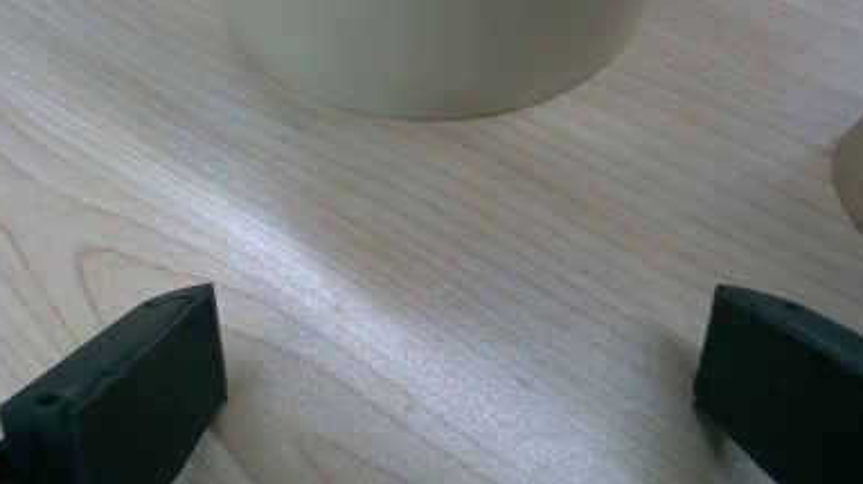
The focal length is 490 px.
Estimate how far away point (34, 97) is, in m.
0.133
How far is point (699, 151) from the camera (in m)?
0.124
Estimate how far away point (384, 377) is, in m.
0.099
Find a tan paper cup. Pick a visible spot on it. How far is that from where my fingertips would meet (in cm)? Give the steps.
Where the fingertips would meet: at (454, 298), depth: about 11.2 cm
Tan paper cup: at (404, 59), depth: about 11.3 cm
Ahead = object depth - fingertip depth = 11.3 - 11.2 = 0.1 cm
Right of the fingertips: about -1.1 cm
Down from the fingertips: about -5.5 cm
Distance = sqrt(ahead^2 + right^2 + down^2) = sqrt(0.1^2 + (-1.1)^2 + (-5.5)^2) = 5.6 cm
